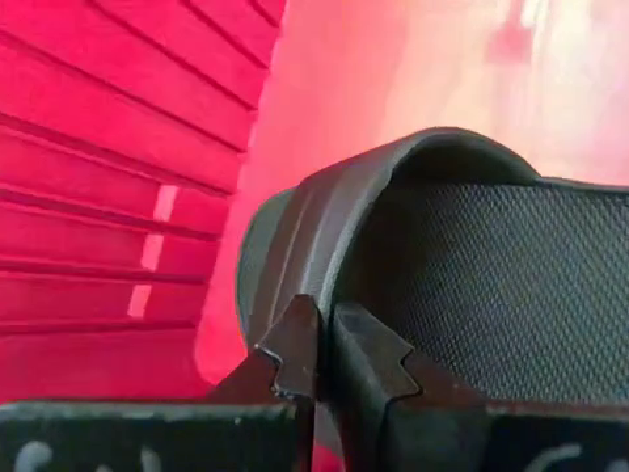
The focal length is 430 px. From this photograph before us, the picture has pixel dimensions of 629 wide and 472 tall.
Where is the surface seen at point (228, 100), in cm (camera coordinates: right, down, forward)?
(-5.8, -9.1, 28.1)

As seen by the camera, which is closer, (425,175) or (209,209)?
(425,175)

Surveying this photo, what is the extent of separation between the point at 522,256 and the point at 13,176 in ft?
0.673

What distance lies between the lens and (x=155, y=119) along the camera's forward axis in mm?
233

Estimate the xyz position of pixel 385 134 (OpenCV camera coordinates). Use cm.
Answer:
(4.4, -6.3, 26.9)

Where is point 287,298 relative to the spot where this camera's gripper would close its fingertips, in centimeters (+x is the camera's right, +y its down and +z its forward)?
(-1.0, -0.3, 0.9)

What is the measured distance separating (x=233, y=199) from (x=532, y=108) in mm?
192

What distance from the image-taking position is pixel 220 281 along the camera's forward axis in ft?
0.979

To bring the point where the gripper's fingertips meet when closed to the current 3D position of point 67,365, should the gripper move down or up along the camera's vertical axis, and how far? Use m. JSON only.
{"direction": "down", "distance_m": 0.048}

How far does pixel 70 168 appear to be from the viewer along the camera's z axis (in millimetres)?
198

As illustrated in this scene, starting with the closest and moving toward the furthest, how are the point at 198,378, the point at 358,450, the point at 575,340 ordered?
the point at 358,450 → the point at 575,340 → the point at 198,378

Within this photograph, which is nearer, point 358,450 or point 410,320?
point 358,450

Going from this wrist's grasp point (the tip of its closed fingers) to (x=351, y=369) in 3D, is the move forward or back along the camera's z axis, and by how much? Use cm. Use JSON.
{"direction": "back", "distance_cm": 3.4}

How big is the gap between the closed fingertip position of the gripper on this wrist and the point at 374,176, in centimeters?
3.8

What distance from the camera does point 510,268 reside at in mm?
140

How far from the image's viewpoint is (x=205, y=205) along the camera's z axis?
11.01 inches

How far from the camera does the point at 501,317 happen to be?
13.9 centimetres

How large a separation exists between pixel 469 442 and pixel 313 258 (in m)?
0.074

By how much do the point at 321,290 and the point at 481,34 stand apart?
0.736 ft

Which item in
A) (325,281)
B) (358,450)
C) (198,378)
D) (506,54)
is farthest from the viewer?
(198,378)

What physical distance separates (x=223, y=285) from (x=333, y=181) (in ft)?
0.609

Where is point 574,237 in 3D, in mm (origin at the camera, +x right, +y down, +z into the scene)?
(79, 1, 135)

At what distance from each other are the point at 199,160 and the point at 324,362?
8.11 inches

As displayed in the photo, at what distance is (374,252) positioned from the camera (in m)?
0.153

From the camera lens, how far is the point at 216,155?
11.04 inches

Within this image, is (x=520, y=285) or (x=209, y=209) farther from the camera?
(x=209, y=209)

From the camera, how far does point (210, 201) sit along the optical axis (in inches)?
11.18
